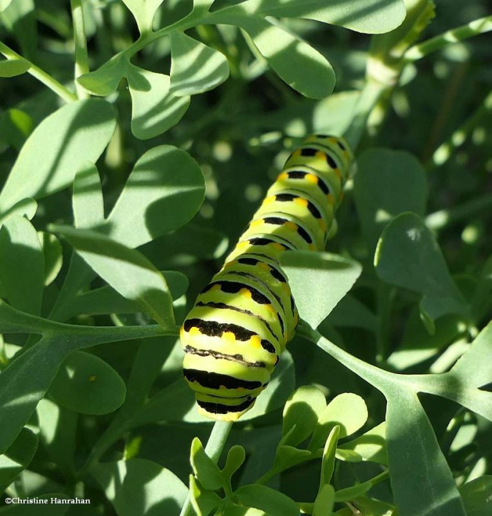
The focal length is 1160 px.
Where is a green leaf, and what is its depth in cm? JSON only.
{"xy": [123, 271], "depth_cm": 12.7}
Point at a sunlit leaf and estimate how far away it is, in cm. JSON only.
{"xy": [194, 66], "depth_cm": 13.5}
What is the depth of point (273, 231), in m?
0.167
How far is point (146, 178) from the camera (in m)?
0.138
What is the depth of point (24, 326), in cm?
13.6
